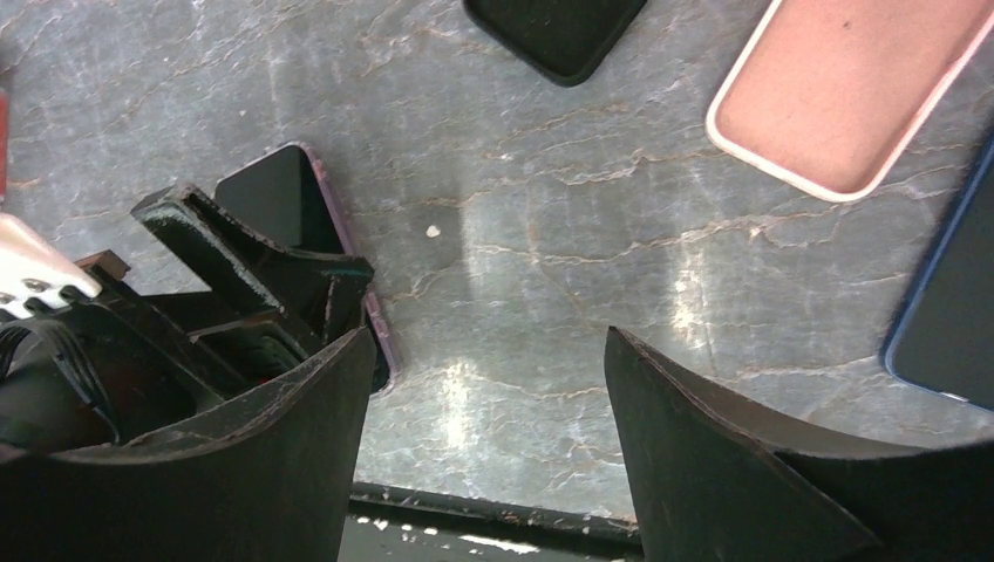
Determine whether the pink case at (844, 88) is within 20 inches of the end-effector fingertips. Yes.
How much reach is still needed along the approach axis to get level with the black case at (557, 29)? Roughly 16 centimeters ahead of the tips.
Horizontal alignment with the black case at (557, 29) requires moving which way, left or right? Right!
